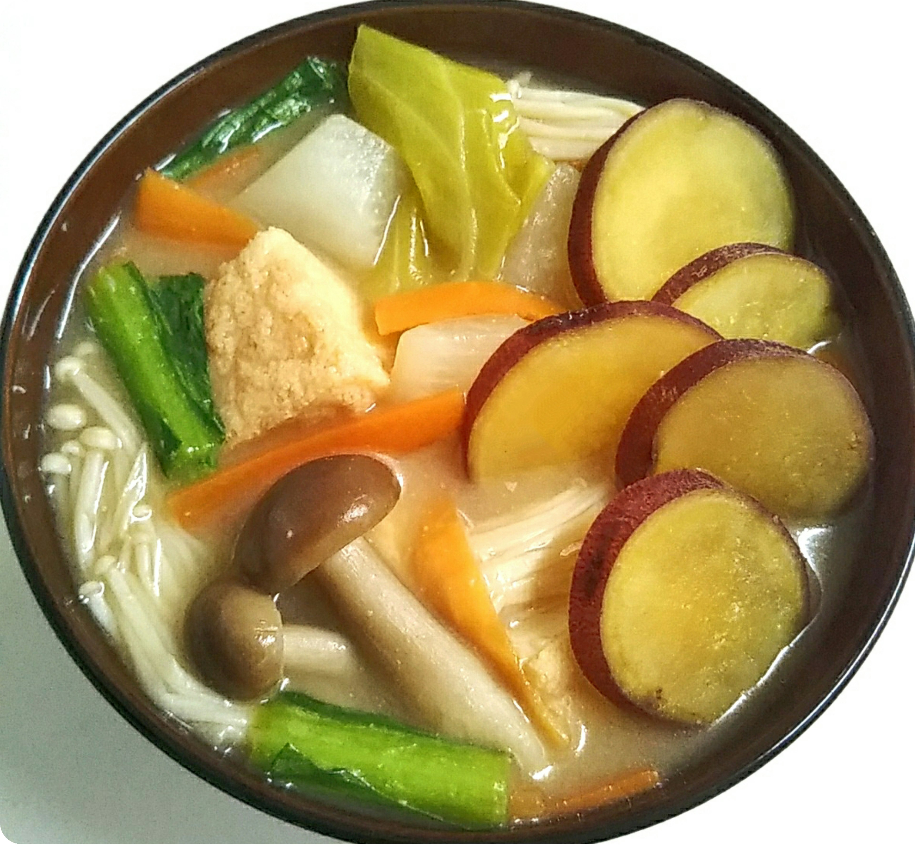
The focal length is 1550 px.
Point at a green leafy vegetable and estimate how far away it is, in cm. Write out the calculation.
Pixel: (378, 760)
Edges: (250, 727), (506, 795)
Span in pixels = √((506 - 250)² + (795 - 727)²) = 265 px
Physical span ≈ 3.2 cm
Depth = focal length · physical span / span in pixels = 1550 · 3.2 / 265 = 18.7 cm
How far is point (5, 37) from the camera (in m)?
0.257
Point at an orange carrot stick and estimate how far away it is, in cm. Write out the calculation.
Pixel: (318, 444)
Edges: (170, 508), (461, 401)
Span in pixels = √((461 - 170)² + (508 - 401)²) = 310 px
Physical span ≈ 4.1 cm
Depth = focal length · physical span / span in pixels = 1550 · 4.1 / 310 = 20.5 cm
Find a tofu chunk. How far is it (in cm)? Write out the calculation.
Pixel: (286, 338)
Edges: (253, 238), (314, 415)
Span in pixels = √((314 - 253)² + (415 - 238)²) = 187 px
Physical span ≈ 2.5 cm
Depth = focal length · physical span / span in pixels = 1550 · 2.5 / 187 = 20.7 cm
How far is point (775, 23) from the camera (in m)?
0.268
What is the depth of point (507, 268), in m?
0.221
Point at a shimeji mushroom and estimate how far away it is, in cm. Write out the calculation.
Pixel: (359, 595)
Edges: (243, 532), (545, 754)
Span in pixels = √((545 - 243)² + (754 - 532)²) = 375 px
Physical span ≈ 4.6 cm
Depth = focal length · physical span / span in pixels = 1550 · 4.6 / 375 = 19.0 cm
